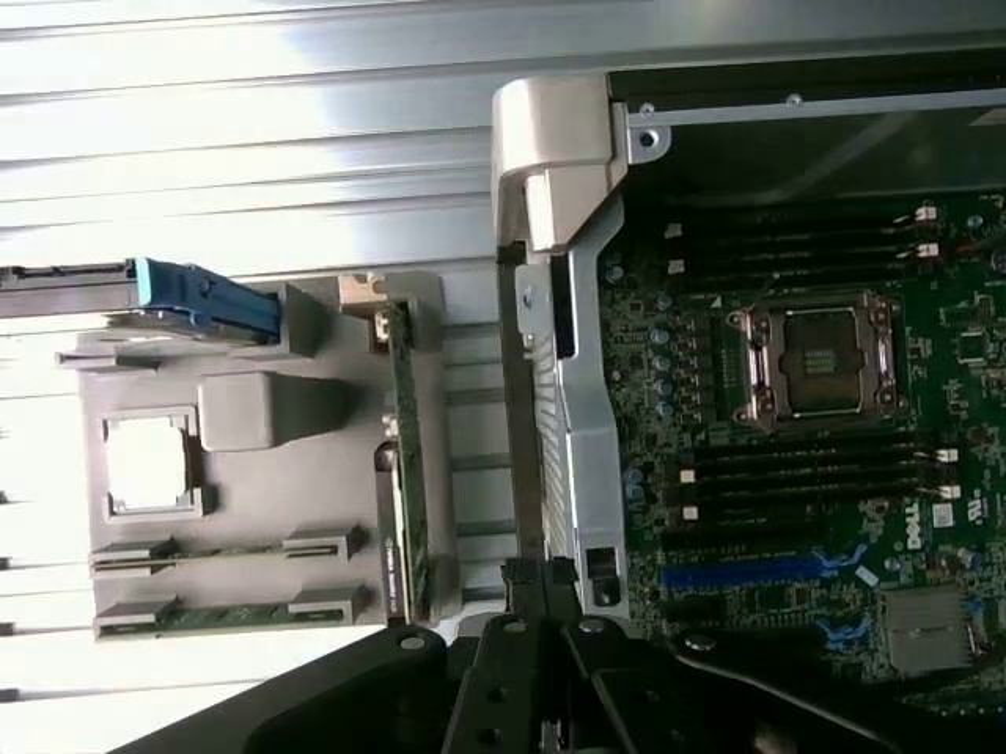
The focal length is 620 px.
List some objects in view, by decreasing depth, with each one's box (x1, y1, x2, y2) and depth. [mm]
- green computer motherboard: [597, 193, 1006, 715]; 352 mm
- green circuit board card: [97, 603, 352, 639]; 347 mm
- gray plastic block: [229, 283, 330, 361]; 345 mm
- gray plastic block: [288, 586, 368, 624]; 343 mm
- green circuit board card: [387, 305, 431, 620]; 306 mm
- gray plastic block: [198, 372, 347, 452]; 227 mm

